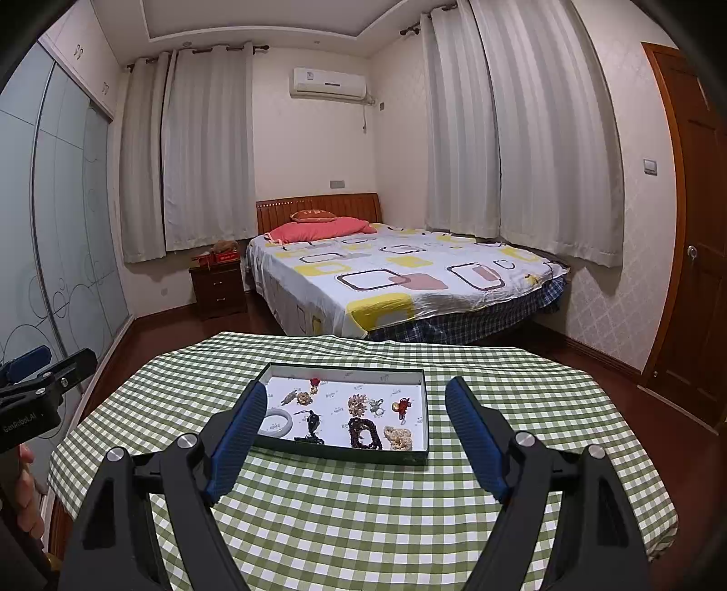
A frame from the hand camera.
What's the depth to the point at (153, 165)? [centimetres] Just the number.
173.2

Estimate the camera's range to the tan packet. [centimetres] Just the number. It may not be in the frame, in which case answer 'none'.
none

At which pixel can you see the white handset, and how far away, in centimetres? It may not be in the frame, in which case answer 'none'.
none

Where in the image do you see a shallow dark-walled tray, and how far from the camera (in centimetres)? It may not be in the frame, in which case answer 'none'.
(345, 454), 36.5 centimeters

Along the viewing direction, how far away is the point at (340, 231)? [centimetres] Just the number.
232.8

